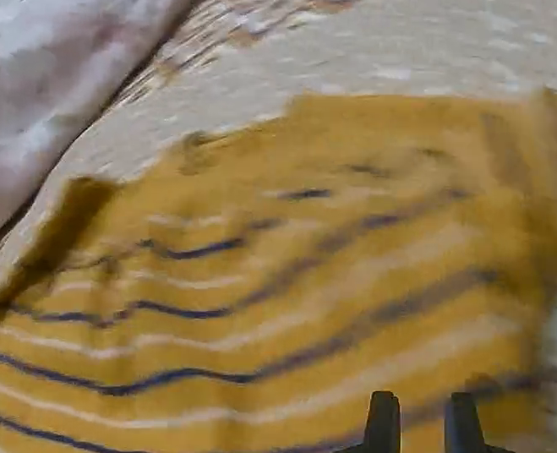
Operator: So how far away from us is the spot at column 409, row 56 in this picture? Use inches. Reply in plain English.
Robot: Around 15.7 inches.
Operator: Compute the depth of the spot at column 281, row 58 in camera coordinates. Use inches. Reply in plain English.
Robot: About 20.3 inches from the camera.
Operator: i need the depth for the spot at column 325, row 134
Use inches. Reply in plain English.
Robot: 13.1 inches from the camera.
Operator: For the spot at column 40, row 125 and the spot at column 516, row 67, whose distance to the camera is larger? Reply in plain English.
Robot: The spot at column 40, row 125 is further.
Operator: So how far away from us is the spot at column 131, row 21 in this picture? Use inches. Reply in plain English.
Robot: 30.4 inches.
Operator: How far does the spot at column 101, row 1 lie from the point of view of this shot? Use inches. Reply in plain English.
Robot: About 29.2 inches.
